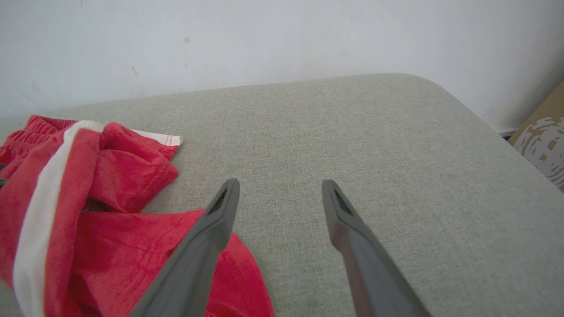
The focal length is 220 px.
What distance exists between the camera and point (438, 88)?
0.32 meters

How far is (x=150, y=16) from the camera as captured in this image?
1.189 ft

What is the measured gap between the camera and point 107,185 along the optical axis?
0.17 m

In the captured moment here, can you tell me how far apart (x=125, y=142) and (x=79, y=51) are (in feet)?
1.21

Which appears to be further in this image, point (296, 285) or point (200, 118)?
point (200, 118)

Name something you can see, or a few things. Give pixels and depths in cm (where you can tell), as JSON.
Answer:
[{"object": "garment", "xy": [109, 175], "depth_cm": 17.1}, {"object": "cardboard box", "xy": [541, 136]}]

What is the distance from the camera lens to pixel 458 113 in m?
0.27

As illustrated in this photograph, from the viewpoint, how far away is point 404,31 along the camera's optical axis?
41.2 centimetres

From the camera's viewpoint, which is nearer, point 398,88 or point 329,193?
point 329,193

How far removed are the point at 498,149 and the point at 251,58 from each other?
0.42 metres

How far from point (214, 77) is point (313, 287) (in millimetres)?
452

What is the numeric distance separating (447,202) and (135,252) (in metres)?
0.24

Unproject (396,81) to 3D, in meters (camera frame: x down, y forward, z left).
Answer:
(-0.151, 0.340, -0.184)

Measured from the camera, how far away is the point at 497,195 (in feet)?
0.60

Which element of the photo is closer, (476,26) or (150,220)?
(150,220)

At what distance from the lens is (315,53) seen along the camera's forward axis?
43.5 centimetres

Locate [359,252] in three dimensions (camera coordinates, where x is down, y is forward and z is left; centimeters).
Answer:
(2.5, 7.1, -2.6)

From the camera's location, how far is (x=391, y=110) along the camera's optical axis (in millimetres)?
275
